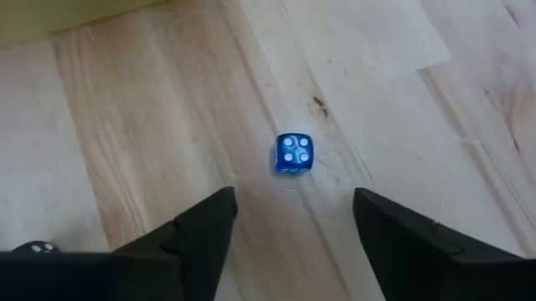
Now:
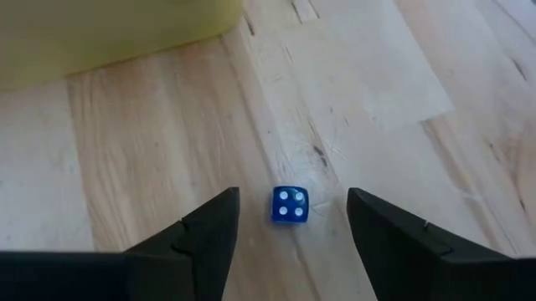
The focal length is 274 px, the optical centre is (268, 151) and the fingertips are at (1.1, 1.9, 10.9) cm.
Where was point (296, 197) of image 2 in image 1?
[300, 143]
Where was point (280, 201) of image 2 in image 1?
[284, 149]
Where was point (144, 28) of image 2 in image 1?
out of view
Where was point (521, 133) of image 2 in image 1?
[514, 78]
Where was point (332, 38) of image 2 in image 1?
out of view
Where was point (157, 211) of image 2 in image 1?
[159, 169]
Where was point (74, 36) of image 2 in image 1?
out of view
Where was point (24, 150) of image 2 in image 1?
[14, 113]
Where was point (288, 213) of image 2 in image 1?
[293, 159]
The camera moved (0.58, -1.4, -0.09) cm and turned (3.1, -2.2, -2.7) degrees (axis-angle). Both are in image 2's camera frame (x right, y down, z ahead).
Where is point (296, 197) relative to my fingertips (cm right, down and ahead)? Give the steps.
Match in image 1: (300, 143)
Lens distortion: small
With the camera's turn undone = (300, 143) rotated by (-3.1, 2.2, 2.7) degrees = (311, 160)
Shift in y = 160 − 197 = -37 px
Pixels from centre = 160 − 151 = 9 px
Depth = (focal length × move down − pixels from centre × move ahead) / shift = (274 × (-1.4) − 9 × (-0.09)) / (-37) = (-383.6 − (-0.81)) / (-37) = -382.79 / (-37) = 10.3 cm
Right of the camera = (x − centre x) × depth / focal length = (296 − 268) × 10.3 / 274 = 1.1 cm
Down from the camera = (y − centre y) × depth / focal length = (197 − 151) × 10.3 / 274 = 1.7 cm
Offset = (right, down, depth) − fingertips = (1.1, 1.7, 10.3) − (1.1, 1.9, 10.9) = (0.0, -0.2, -0.6) cm
Between the fingers? yes
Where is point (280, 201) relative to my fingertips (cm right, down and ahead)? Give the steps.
Match in image 1: (284, 149)
Lens distortion: small
With the camera's turn undone = (284, 149) rotated by (-3.1, 2.2, 2.7) degrees = (294, 165)
Shift in y = 165 − 201 = -36 px
Pixels from centre = 165 − 151 = 14 px
Depth = (focal length × move down − pixels from centre × move ahead) / shift = (274 × (-1.4) − 14 × (-0.09)) / (-36) = (-383.6 − (-1.26)) / (-36) = -382.34 / (-36) = 10.6 cm
Right of the camera = (x − centre x) × depth / focal length = (280 − 268) × 10.6 / 274 = 0.5 cm
Down from the camera = (y − centre y) × depth / focal length = (201 − 151) × 10.6 / 274 = 1.9 cm
Offset = (right, down, depth) − fingertips = (0.5, 1.9, 10.6) − (1.1, 1.9, 10.9) = (-0.6, 0.0, -0.3) cm
Between the fingers? yes
